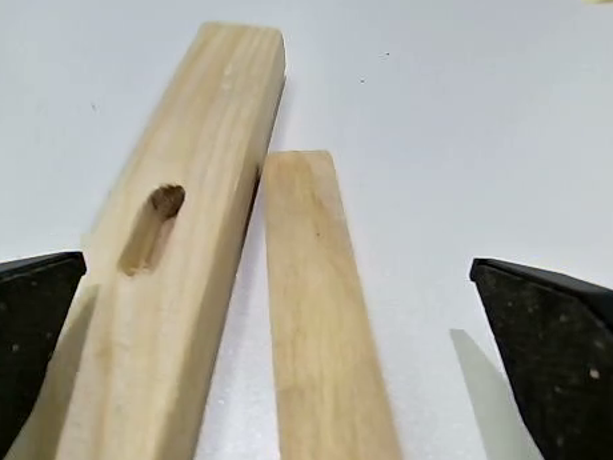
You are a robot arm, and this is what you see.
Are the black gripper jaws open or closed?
Open
Say the depth of the point at (425, 171). No need to be exact. Don't use digits.
Six inches.
Range to the spot seen at (171, 292)? No need to be exact. Don't use digits.
Four inches.
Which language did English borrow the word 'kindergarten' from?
German
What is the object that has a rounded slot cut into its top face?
It is a thick bar of pale wood.
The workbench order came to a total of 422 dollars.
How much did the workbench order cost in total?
The workbench order cost 422 dollars.
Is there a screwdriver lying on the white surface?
No, there isn't.
How long would a straight line from the point at (115, 414) to the point at (425, 171) be? No need to be exact. Don't use digits.
Five inches.
Measure how far the point at (539, 375) and the point at (216, 256) are from each other. No need to be exact. Don't use digits.
Three inches.
